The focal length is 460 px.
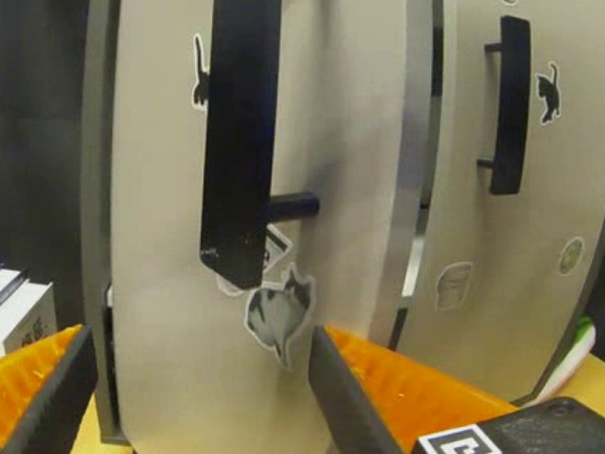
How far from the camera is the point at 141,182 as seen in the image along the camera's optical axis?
278mm

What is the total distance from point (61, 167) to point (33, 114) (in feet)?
0.356

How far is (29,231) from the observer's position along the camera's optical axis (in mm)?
670

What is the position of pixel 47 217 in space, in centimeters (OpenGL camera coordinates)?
(-41.7, 0.4, -67.0)

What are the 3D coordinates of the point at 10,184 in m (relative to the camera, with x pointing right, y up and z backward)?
(-0.474, 0.061, -0.632)

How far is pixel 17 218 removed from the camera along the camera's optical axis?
65.6 cm

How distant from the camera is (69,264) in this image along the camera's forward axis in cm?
71.0

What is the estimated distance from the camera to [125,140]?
11.31 inches

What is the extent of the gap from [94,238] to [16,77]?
45.5 centimetres

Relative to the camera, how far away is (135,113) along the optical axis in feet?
0.890

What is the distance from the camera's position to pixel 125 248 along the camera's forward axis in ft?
1.032

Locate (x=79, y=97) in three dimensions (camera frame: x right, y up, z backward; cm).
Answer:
(-34.5, 22.1, -61.4)

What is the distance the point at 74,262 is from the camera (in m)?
0.710

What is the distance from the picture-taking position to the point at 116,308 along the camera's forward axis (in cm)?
35.3

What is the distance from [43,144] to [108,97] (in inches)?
16.69
